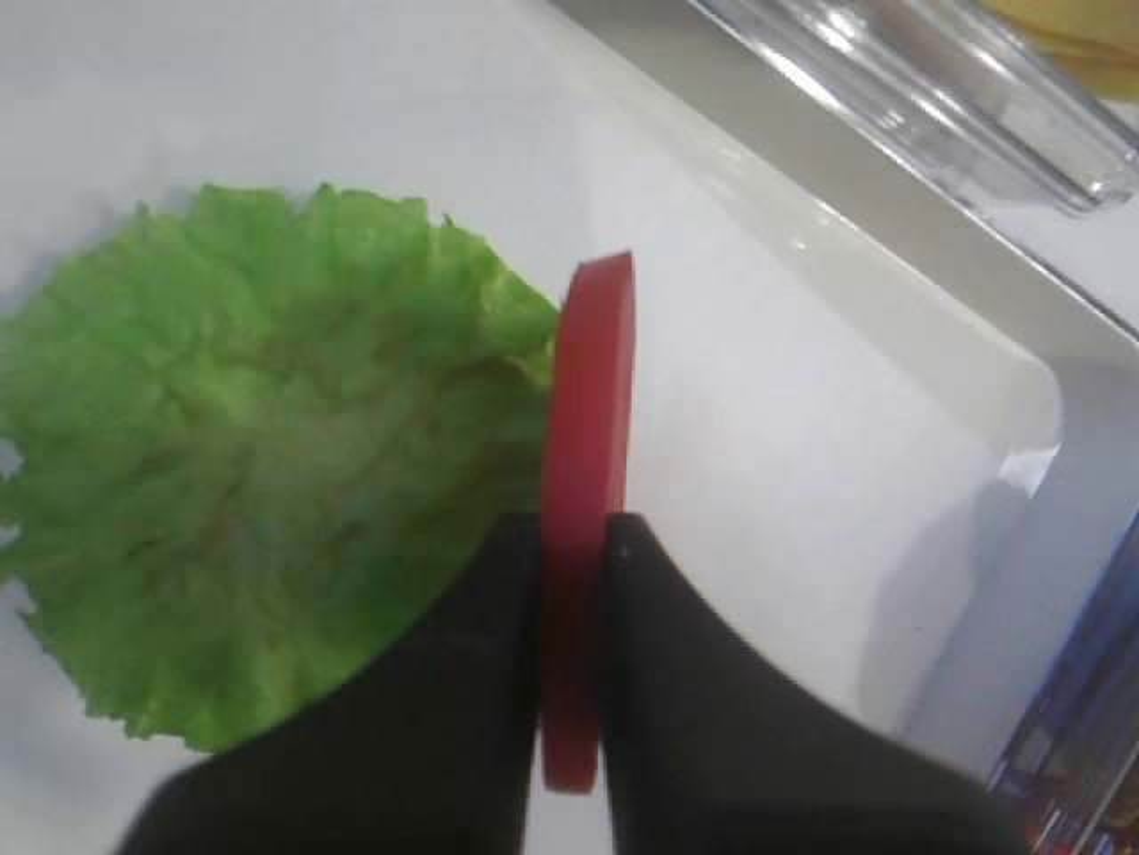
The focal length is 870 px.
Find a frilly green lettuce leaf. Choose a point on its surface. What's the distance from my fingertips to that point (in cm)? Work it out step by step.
Where the fingertips would meet: at (571, 578), depth ≈ 12.2 cm
Frilly green lettuce leaf: at (269, 464), depth ≈ 17.1 cm
Forward = object depth − fingertip depth = 17.1 − 12.2 = 4.9 cm
Right of the fingertips ≈ -5.9 cm
Down from the fingertips ≈ -1.3 cm
Straight-line distance = √(forward² + right² + down²) = √(4.9² + (-5.9)² + (-1.3)²) = 7.8 cm
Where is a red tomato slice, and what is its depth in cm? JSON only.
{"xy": [586, 447], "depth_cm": 10.7}
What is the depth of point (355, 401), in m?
0.173
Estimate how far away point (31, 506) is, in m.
0.163
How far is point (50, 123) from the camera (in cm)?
17.5
